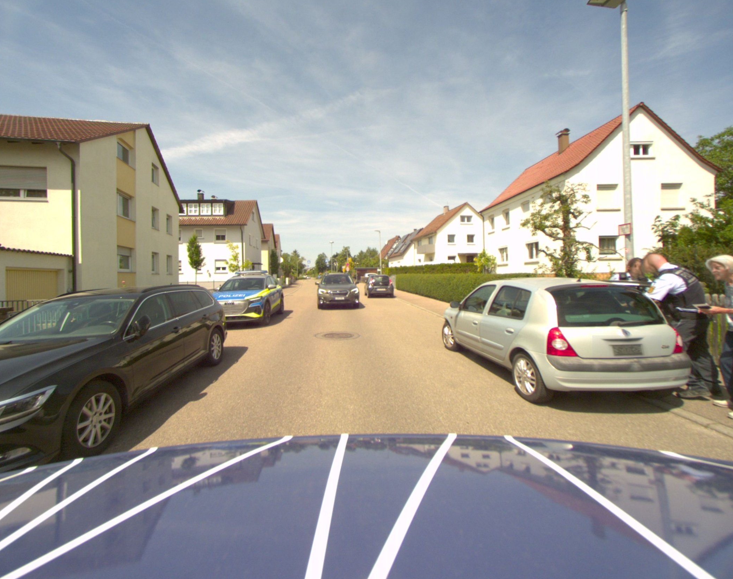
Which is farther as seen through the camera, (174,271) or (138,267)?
(174,271)

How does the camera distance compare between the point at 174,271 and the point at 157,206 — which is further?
the point at 174,271

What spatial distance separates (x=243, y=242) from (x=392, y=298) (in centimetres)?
1723

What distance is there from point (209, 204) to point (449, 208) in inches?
1263

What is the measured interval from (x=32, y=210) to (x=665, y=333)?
17693 millimetres

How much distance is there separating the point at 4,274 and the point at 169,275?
40.7 feet

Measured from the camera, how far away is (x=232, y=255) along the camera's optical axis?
26.1 m

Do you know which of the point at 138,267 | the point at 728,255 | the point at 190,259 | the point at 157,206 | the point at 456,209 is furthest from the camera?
the point at 456,209

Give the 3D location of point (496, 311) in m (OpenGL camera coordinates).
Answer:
(1.77, -0.29, -4.53)

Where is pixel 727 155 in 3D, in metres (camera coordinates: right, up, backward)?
(31.11, 11.69, -29.30)

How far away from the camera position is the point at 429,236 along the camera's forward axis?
142ft

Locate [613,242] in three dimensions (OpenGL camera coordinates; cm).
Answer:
(1435, 279, -1955)

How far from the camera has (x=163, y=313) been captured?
13.7ft

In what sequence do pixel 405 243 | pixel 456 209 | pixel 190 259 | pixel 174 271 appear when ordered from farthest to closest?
1. pixel 405 243
2. pixel 456 209
3. pixel 190 259
4. pixel 174 271

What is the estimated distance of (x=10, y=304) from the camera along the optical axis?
916 cm

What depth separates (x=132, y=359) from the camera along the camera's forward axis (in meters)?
3.32

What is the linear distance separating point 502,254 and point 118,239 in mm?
26037

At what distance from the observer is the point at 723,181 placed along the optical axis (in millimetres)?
30302

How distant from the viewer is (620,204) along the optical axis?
62.7 feet

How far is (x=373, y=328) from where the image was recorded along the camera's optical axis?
31.1 feet

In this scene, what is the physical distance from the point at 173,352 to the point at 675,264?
530 inches

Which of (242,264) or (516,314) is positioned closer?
(516,314)

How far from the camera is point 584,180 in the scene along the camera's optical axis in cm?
1883
